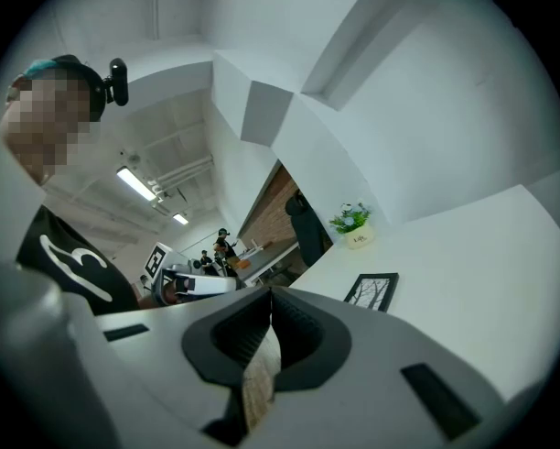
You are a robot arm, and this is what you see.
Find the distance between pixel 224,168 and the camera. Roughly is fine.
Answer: In this image, the depth of pixel 224,168 is roughly 2.10 m.
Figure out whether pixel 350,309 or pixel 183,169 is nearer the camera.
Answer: Checking pixel 183,169 against pixel 350,309, the one with less depth is pixel 350,309.
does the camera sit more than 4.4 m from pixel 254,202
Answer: No.
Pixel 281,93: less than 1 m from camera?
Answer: Yes.
